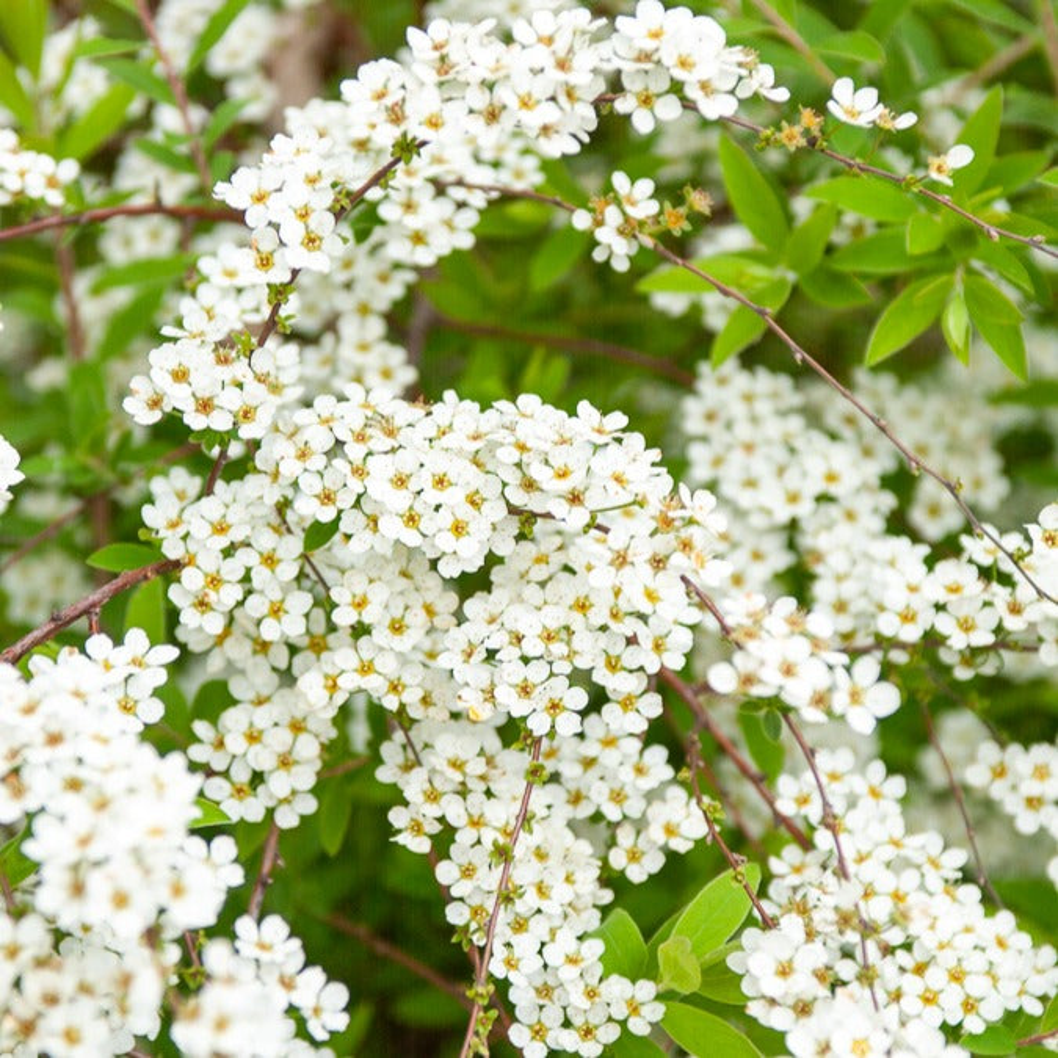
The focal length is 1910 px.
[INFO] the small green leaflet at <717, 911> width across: 1 cm
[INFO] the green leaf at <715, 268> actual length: 3 cm
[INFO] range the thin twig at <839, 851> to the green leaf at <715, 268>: 13 cm
